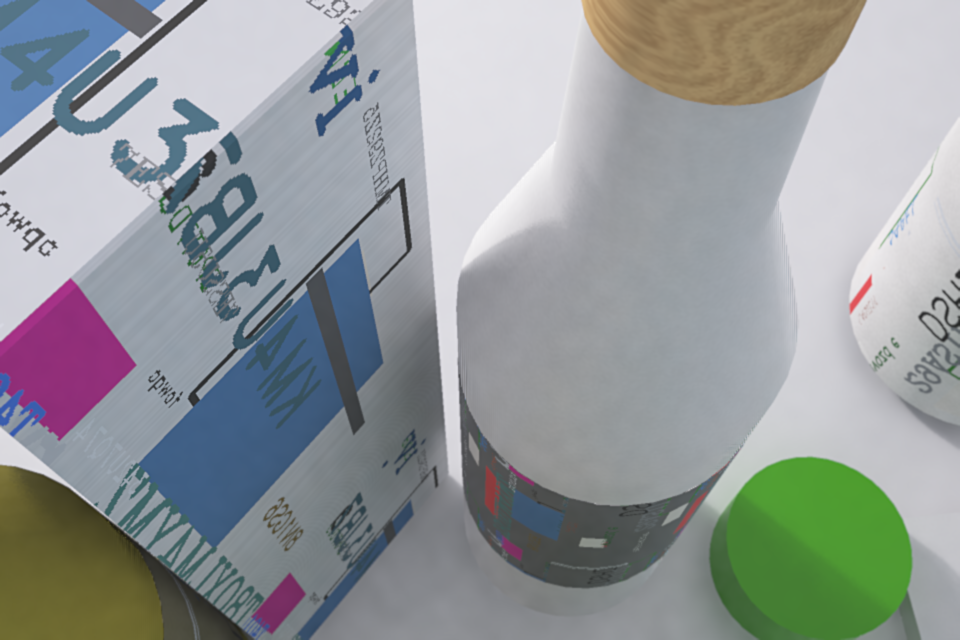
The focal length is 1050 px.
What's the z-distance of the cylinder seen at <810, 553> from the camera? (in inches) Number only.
11.0

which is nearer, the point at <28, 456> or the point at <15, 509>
point at <15, 509>

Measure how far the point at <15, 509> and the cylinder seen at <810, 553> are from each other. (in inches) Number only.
7.9

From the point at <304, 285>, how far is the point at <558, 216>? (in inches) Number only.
1.6

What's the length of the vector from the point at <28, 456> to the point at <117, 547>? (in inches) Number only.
6.1

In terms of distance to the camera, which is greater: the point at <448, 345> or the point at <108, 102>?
point at <448, 345>

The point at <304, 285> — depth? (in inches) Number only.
6.1

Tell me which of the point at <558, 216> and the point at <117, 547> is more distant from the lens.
point at <117, 547>

